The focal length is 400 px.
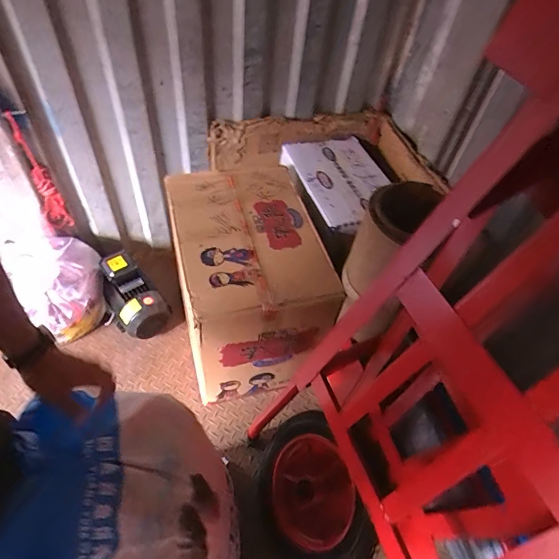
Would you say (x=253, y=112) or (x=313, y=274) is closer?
(x=313, y=274)

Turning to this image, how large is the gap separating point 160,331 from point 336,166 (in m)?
0.861

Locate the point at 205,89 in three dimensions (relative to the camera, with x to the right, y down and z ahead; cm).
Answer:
(-23.5, -60.0, 125.0)

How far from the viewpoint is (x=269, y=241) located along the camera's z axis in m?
1.109

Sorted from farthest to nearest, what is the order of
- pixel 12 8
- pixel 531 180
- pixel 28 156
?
1. pixel 28 156
2. pixel 12 8
3. pixel 531 180

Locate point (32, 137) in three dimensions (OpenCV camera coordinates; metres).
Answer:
(-0.747, -0.428, 1.193)

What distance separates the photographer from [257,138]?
4.481 ft

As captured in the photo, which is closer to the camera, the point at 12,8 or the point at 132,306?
the point at 12,8

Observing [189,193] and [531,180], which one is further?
[189,193]

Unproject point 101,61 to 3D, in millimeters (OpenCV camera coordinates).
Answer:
(-495, -606, 1099)

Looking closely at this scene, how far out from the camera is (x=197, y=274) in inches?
39.24

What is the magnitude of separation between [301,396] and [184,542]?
75.8cm

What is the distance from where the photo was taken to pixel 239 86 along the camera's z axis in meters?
1.256

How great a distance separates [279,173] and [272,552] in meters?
1.135

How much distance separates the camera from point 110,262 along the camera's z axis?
1.366m

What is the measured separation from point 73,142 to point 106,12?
1.318 ft

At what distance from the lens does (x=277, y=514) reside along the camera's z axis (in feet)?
3.558

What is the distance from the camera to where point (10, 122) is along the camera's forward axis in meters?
1.138

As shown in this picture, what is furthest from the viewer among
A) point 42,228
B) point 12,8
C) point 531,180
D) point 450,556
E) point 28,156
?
point 42,228

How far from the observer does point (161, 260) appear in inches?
63.65

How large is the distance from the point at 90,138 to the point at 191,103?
34.2 cm

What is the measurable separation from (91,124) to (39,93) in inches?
6.19

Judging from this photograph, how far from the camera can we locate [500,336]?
791 millimetres
